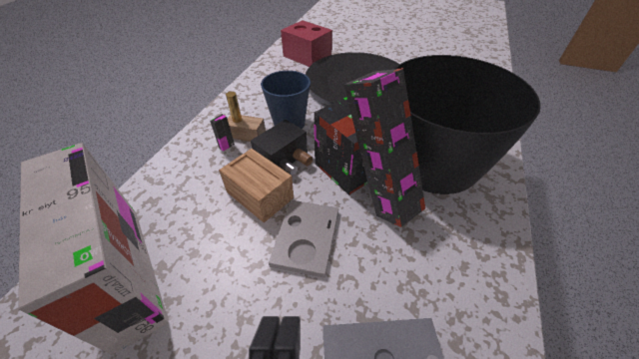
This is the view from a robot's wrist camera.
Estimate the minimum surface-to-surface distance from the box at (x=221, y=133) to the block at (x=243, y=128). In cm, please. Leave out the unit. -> 0.9
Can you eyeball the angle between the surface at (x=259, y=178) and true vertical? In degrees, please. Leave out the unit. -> 89
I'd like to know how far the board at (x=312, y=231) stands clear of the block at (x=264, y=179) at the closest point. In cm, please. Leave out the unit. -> 0.5
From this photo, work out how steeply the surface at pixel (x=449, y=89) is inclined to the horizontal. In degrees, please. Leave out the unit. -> 81
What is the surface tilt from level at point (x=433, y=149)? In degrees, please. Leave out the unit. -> 82
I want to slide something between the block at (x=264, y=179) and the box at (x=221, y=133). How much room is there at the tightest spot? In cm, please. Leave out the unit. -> 7.7
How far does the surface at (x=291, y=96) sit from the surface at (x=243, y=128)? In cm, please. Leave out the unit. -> 10.1
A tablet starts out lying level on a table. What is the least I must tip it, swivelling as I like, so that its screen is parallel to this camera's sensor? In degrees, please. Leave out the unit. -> 42
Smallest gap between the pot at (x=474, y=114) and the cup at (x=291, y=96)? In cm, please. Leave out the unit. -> 13.0
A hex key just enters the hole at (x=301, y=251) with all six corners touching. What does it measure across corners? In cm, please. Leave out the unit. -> 3.5
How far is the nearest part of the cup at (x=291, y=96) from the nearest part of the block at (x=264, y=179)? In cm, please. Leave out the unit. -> 9.3
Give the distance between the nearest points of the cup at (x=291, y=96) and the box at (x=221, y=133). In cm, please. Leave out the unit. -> 7.1
